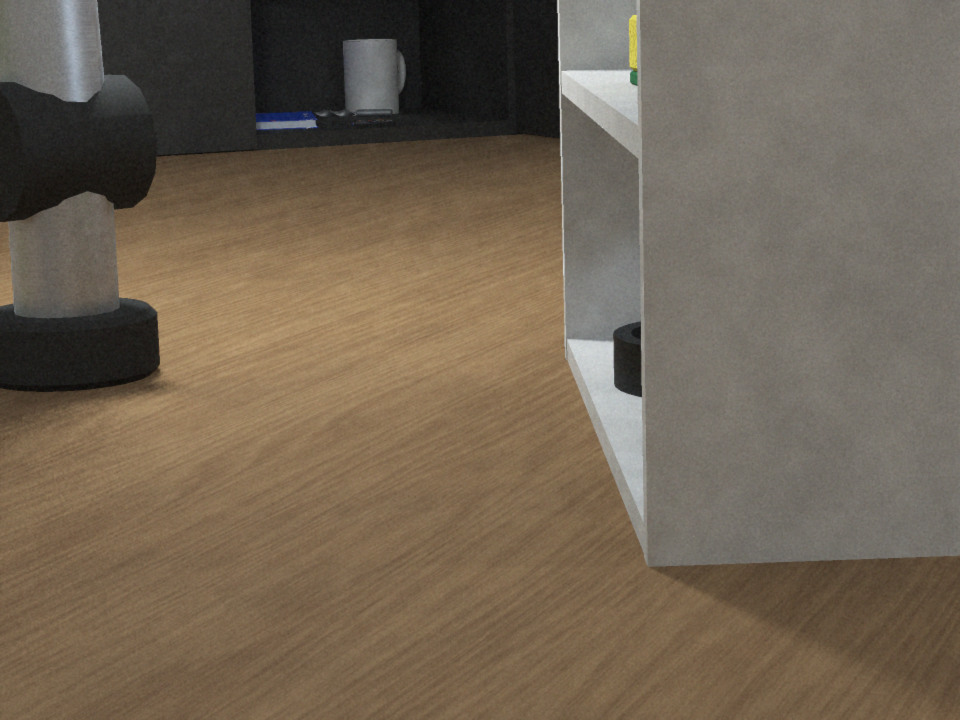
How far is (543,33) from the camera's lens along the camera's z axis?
97.50 inches

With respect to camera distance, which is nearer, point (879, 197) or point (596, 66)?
point (879, 197)

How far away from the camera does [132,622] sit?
689 millimetres

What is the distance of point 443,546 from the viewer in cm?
76.8

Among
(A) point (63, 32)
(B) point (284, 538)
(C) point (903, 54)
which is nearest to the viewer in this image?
(C) point (903, 54)

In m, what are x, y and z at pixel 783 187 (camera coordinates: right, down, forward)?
(0.101, -0.058, 0.713)

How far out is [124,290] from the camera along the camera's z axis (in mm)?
1405

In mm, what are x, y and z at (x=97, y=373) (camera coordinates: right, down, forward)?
(-192, 7, 1072)

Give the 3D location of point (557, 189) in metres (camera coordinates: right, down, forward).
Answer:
(0.071, -0.156, 1.945)

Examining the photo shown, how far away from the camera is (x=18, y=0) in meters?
1.06

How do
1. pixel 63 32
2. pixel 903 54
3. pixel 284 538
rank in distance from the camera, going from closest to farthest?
1. pixel 903 54
2. pixel 284 538
3. pixel 63 32

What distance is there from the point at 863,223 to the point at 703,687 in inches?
7.30

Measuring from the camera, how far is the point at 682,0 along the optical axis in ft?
2.30

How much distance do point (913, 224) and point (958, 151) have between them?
28 mm

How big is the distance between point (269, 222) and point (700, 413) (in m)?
1.07

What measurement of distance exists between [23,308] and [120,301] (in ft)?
0.20

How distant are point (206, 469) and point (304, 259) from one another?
64.4 centimetres

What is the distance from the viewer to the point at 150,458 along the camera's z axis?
0.92 m

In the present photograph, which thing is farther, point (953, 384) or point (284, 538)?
point (284, 538)

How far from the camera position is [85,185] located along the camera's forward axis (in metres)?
1.07

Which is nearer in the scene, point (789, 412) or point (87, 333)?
point (789, 412)

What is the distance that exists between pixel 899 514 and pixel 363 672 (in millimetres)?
209

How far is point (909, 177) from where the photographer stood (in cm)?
71.3
